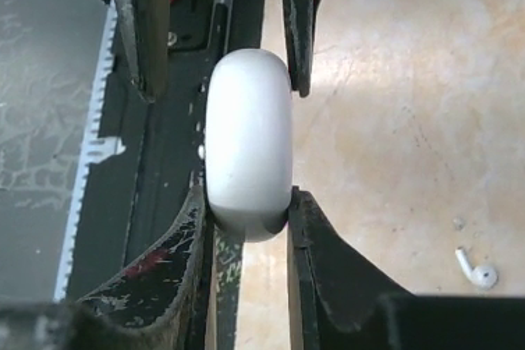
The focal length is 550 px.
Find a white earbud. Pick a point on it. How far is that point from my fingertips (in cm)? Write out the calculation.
Where the fingertips would meet: pixel (263, 200), depth ~ 14.9 cm
White earbud: pixel (482, 275), depth ~ 36.8 cm
Ahead = object depth - fingertip depth = 36.8 - 14.9 = 21.9 cm
Right of the fingertips ~ 14.3 cm
Down from the fingertips ~ 8.1 cm
Total distance = sqrt(ahead**2 + right**2 + down**2) = sqrt(21.9**2 + 14.3**2 + 8.1**2) = 27.4 cm
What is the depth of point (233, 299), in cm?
42.6
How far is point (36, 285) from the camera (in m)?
0.479
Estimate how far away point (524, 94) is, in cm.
40.6
